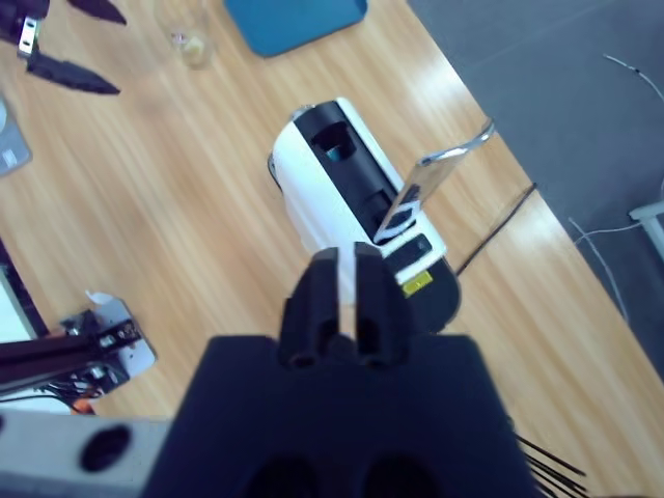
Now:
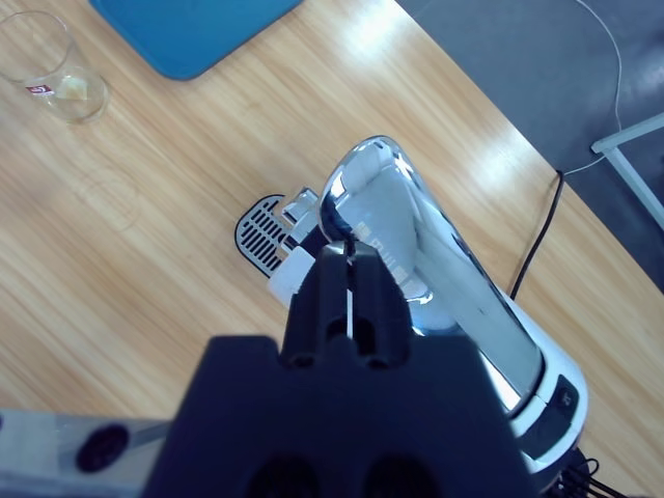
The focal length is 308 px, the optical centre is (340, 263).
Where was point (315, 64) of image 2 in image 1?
[356, 65]
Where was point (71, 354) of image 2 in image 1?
[146, 206]
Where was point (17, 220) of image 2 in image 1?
[139, 117]
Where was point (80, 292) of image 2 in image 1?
[164, 170]
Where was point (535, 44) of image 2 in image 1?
[591, 107]
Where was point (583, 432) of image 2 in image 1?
[506, 395]
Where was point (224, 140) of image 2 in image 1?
[280, 100]
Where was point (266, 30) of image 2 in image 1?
[328, 37]
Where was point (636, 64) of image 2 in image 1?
out of view
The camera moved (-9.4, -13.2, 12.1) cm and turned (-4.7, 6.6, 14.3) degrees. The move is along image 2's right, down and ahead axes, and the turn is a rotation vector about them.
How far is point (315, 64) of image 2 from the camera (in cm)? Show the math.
In image 1: (356, 65)
Lens distortion: small
Without the rotation = (356, 65) rotated by (4.7, -6.6, -14.3) degrees = (264, 32)
Parallax in x = 264 − 315 = -51 px
Pixels from centre = 264 − 340 = -76 px
Depth = (focal length × move right − pixels from centre × move ahead) ÷ parallax = (308 × (-9.4) − (-76) × 12.1) ÷ (-51) = (-2895.2 − (-919.6)) ÷ (-51) = -1975.6 ÷ (-51) = 38.7 cm
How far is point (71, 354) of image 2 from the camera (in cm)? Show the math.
In image 1: (146, 206)
Lens distortion: small
Without the rotation = (146, 206) rotated by (4.7, -6.6, -14.3) degrees = (77, 233)
Parallax in y = 233 − 354 = -121 px
Pixels from centre = 233 − 263 = -30 px
Depth = (focal length × move down − pixels from centre × move ahead) ÷ parallax = (308 × (-13.2) − (-30) × 12.1) ÷ (-121) = (-4065.6 − (-363)) ÷ (-121) = -3702.6 ÷ (-121) = 30.6 cm
